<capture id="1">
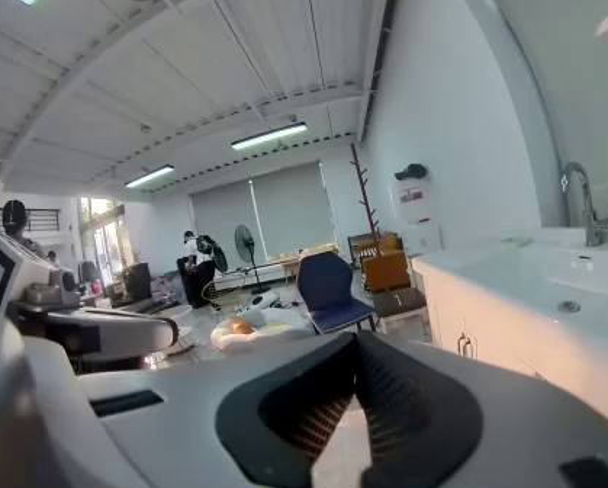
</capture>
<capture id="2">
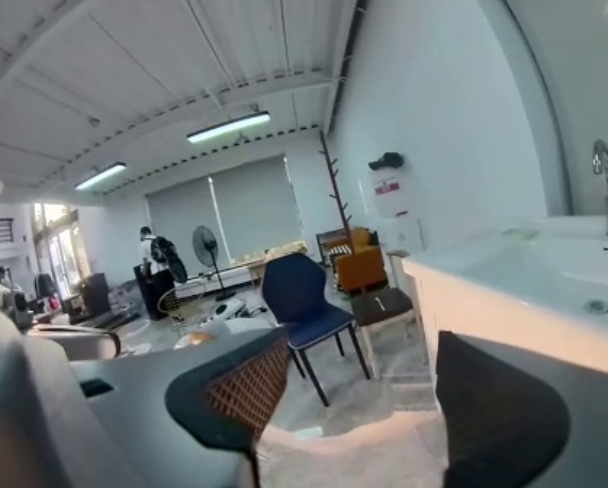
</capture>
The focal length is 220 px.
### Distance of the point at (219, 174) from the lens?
Approx. 443cm

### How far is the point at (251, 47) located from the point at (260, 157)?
Approx. 251cm

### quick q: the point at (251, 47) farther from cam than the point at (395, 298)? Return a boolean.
True

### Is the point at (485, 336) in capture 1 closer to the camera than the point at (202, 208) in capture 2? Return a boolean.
True

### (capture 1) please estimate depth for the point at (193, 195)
Approx. 519cm

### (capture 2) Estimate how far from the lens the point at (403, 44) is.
Approx. 98cm

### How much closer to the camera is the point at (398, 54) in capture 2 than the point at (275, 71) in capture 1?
115cm

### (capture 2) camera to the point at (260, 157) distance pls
Approx. 434cm

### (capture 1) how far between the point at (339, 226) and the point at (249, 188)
Approx. 221cm

